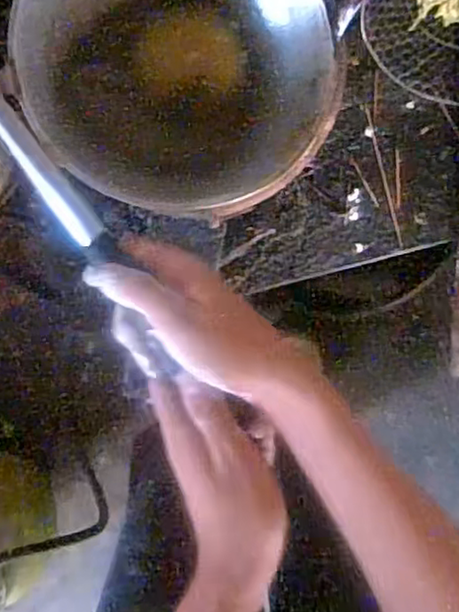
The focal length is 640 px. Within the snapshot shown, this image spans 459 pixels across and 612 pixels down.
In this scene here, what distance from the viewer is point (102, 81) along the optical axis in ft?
2.00

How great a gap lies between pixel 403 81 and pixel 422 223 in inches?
7.29

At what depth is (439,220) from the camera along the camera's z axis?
841 mm

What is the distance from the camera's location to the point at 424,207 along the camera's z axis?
836mm

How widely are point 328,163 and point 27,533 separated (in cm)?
96.6

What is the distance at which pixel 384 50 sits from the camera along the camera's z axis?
79.4cm

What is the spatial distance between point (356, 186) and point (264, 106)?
0.717ft

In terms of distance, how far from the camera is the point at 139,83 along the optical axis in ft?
2.05

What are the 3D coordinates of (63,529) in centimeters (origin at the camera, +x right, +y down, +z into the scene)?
(-34.1, 44.6, 136.9)

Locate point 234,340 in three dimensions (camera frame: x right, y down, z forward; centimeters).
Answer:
(0.3, 1.7, 37.8)

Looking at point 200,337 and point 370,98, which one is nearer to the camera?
point 200,337

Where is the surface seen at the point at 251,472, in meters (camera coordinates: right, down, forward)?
(0.012, 0.090, 0.377)

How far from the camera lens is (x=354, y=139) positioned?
0.82 m

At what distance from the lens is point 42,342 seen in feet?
4.54

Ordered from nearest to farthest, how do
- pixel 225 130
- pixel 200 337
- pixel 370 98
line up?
pixel 200 337 < pixel 225 130 < pixel 370 98

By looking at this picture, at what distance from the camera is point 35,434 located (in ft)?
4.48

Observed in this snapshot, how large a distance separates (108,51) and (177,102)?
0.279ft

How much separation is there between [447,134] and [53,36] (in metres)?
0.52

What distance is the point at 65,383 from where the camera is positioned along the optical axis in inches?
55.16

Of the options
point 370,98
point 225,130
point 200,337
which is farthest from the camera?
point 370,98

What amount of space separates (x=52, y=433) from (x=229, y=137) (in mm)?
927

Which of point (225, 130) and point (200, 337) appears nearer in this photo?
point (200, 337)
